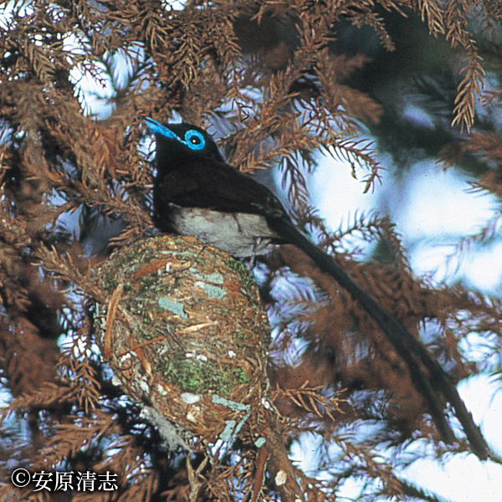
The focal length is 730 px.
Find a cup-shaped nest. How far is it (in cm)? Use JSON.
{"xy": [185, 334], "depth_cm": 39.2}
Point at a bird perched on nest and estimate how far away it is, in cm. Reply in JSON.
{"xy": [258, 233], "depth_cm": 44.3}
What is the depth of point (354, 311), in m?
0.483
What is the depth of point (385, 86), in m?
0.512
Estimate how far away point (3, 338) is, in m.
0.464
